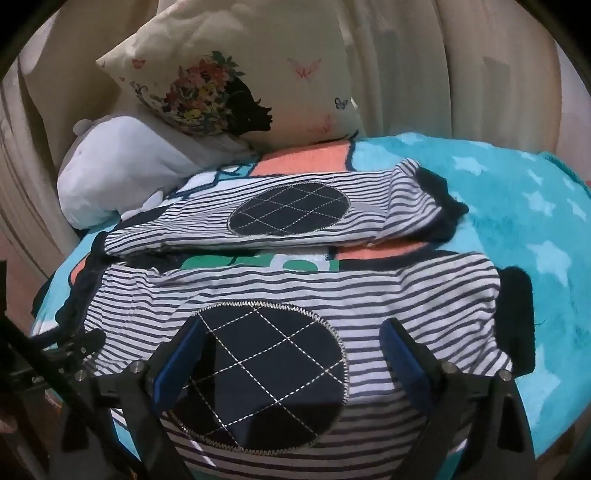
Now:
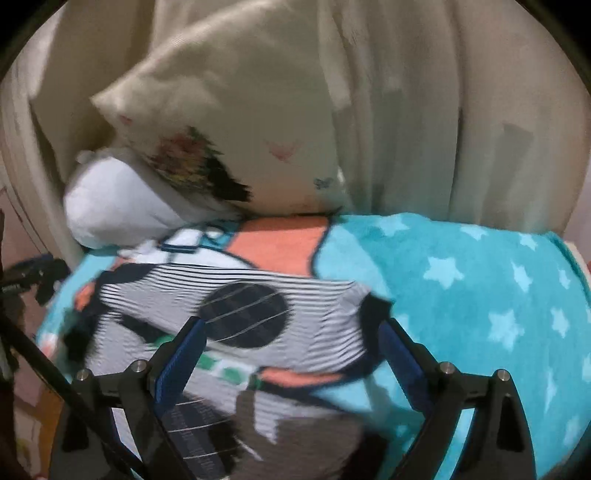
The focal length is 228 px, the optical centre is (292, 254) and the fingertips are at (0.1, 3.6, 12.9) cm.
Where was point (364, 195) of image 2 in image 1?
[375, 122]
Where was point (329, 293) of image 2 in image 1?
[380, 178]
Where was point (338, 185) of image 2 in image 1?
[353, 109]
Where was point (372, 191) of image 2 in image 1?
[383, 117]
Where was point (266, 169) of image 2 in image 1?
[288, 88]
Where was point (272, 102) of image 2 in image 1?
[295, 27]
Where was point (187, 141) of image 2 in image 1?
[209, 66]
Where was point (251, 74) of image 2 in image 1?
[277, 3]
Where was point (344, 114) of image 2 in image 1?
[349, 50]
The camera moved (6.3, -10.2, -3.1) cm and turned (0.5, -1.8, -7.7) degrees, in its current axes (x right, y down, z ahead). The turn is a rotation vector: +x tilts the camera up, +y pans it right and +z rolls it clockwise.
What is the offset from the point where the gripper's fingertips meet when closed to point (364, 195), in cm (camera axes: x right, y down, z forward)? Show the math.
Same point in image 1: (375, 122)
Lens distortion: too large to triangulate
Depth by eye ≈ 33.4 cm
Right of the camera ≈ 11.2 cm
Down from the camera ≈ -9.2 cm
From the fingertips = (right, down, depth) - fingertips = (11.2, -9.2, 33.4) - (0.1, 3.6, 12.9) = (11.1, -12.8, 20.5) cm
If I closed now, would that point be between the fingertips? no
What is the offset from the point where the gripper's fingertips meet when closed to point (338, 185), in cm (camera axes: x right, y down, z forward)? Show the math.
Same point in image 1: (353, 109)
Lens distortion: too large to triangulate
Depth by eye ≈ 31.2 cm
Right of the camera ≈ 6.7 cm
Down from the camera ≈ -10.0 cm
From the fingertips = (right, down, depth) - fingertips = (6.7, -10.0, 31.2) - (0.1, 3.6, 12.9) = (6.6, -13.6, 18.3) cm
If I closed now, would that point be between the fingertips? no
